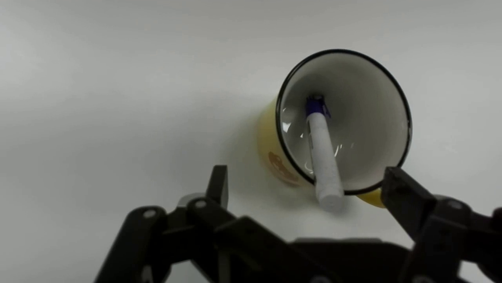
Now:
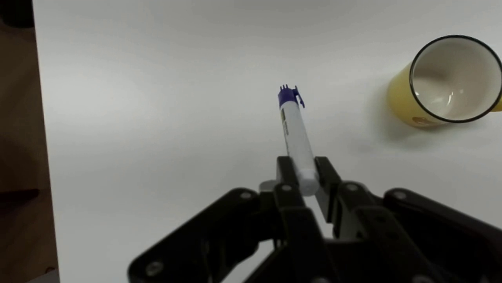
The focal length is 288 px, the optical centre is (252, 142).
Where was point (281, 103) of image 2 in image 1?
moved
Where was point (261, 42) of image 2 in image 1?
out of view
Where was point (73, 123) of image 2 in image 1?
out of view
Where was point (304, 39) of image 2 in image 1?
out of view
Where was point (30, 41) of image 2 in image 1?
out of view
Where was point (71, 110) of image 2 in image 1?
out of view
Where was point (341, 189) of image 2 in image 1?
on the gripper
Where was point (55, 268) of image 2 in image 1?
out of view
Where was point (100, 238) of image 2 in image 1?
out of view
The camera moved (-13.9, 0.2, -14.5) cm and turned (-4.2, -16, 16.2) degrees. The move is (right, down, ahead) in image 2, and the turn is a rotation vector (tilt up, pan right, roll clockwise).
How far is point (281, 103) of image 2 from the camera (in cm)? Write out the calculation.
In image 1: it moved, so can't triangulate
Depth ≈ 22.8 cm
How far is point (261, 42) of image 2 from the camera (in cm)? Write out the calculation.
In image 1: out of view, so can't triangulate
Depth ≈ 42.2 cm
